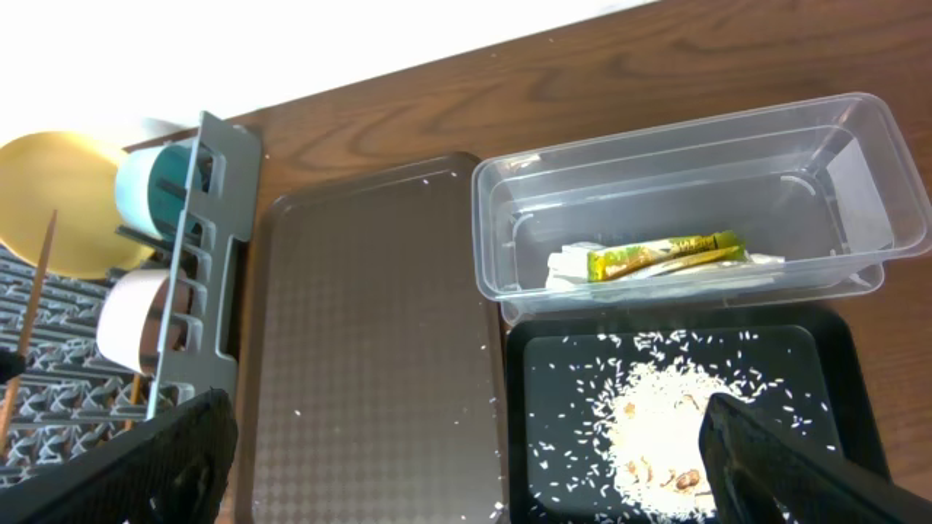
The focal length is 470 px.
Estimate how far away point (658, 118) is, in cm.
50.2
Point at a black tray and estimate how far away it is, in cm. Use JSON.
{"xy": [801, 351], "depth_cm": 39.0}
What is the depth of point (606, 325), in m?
0.447
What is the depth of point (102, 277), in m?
0.556
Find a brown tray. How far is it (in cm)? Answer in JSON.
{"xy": [376, 443], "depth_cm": 47.5}
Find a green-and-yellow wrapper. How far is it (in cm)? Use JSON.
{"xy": [619, 261], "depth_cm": 42.6}
